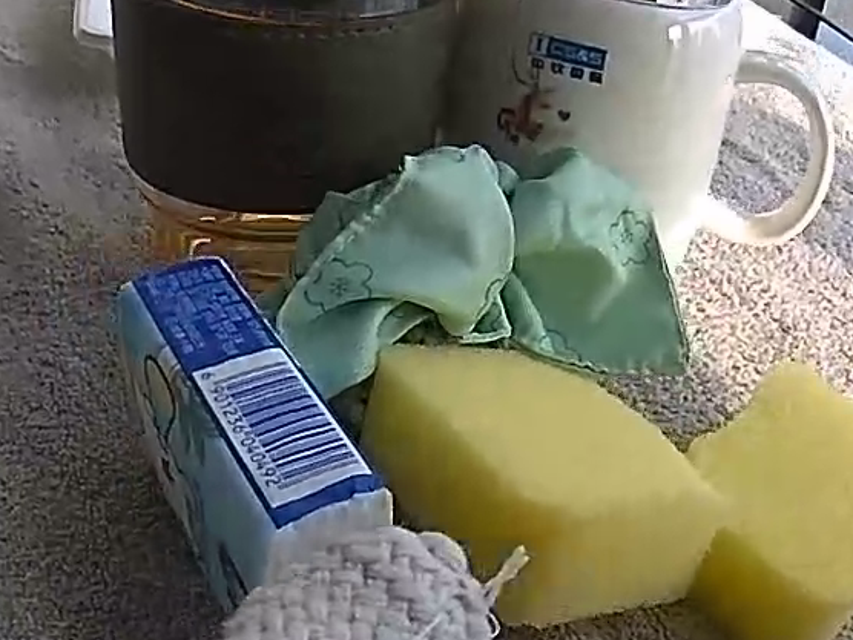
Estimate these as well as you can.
Q: Which object is physically narrower, the yellow sponge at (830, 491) or the barcode? Format: JSON
A: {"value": "barcode"}
Q: Horizontally in the photo, is the path from the yellow sponge to the barcode to the right or to the left? Format: JSON
A: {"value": "left"}
